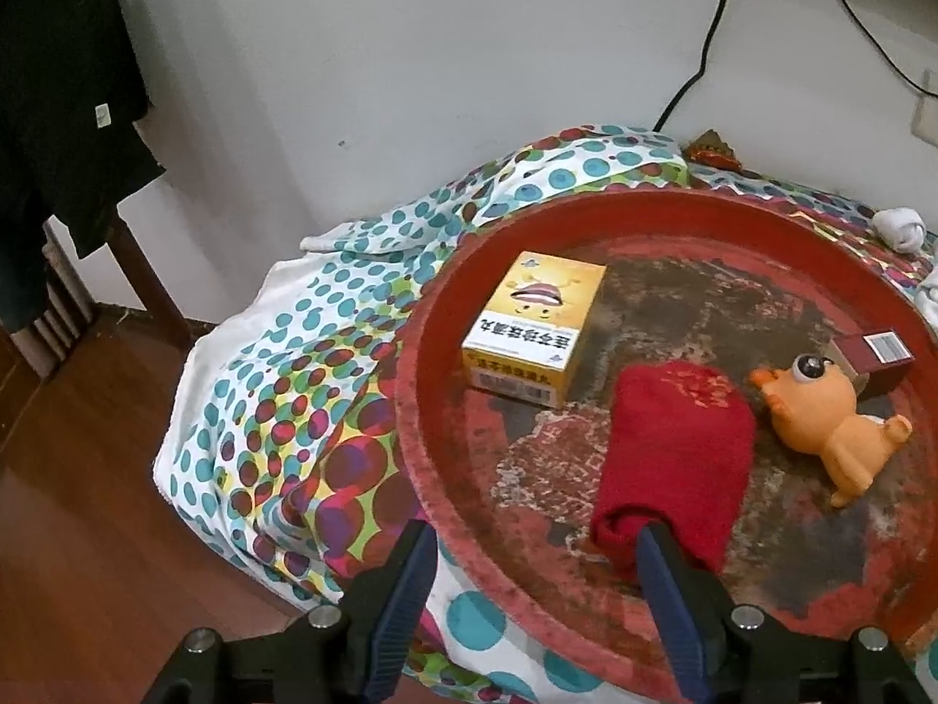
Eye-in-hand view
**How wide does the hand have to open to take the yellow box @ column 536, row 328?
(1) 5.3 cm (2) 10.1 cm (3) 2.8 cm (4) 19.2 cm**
(1)

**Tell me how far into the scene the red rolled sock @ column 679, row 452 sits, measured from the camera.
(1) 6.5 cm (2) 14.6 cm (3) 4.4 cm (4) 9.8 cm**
(2)

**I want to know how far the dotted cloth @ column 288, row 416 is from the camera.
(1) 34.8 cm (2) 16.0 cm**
(1)

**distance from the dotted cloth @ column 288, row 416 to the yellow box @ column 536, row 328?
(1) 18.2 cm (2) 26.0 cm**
(2)

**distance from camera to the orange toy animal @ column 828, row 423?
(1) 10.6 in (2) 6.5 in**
(2)

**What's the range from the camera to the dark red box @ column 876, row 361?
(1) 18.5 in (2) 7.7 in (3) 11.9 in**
(2)

